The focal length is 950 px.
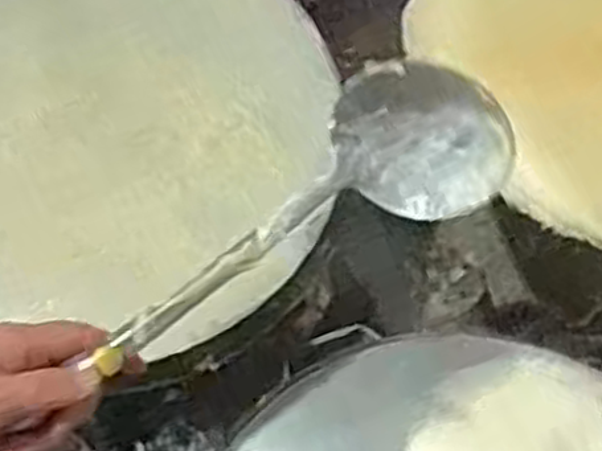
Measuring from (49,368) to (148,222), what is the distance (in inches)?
9.40

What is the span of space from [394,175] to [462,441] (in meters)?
0.203

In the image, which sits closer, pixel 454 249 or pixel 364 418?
pixel 364 418

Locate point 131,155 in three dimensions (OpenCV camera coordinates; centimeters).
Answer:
(-12.9, -5.4, 71.6)

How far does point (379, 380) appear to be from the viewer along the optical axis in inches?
25.57

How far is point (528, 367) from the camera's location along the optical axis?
0.657 metres

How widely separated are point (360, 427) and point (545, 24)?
1.178 feet

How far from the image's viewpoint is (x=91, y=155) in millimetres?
716

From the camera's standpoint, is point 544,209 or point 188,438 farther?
point 188,438

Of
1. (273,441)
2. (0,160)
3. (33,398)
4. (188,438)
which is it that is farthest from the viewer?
(188,438)

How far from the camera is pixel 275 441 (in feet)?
2.098

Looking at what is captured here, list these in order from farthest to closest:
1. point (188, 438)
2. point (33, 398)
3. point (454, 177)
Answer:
point (188, 438), point (454, 177), point (33, 398)

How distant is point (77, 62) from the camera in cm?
74.1

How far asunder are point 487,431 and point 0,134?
16.57 inches

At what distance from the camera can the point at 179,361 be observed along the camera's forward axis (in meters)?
0.680

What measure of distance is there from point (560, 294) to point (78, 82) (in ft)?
1.611

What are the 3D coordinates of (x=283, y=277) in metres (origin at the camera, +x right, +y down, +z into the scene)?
(-0.013, 0.037, 0.683)

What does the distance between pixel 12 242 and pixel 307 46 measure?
278mm

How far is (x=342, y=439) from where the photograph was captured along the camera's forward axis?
2.101ft

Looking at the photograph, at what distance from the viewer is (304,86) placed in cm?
73.8

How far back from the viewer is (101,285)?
690mm

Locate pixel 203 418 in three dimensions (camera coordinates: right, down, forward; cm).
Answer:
(-8.3, 16.4, 79.9)
